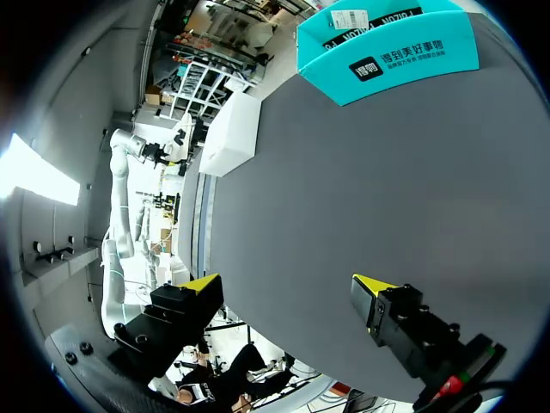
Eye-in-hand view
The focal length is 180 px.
- Distance of the spot at (358, 212) from the lens? Give it in cm. Format: JSON
- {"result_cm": 34.1}
- Which is farther away in this picture, the spot at (252, 159) or the spot at (292, 70)? Format: JSON
- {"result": "spot at (292, 70)"}
- What's the depth to the spot at (175, 108)? Give it in cm. Format: JSON
- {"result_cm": 382.8}
- Please give distance of the spot at (206, 88) from the spot at (358, 212). Give it in cm. Format: JSON
- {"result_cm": 464.8}
- Estimate the camera's range to the spot at (206, 88). Give it in cm. Format: JSON
- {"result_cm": 326.2}
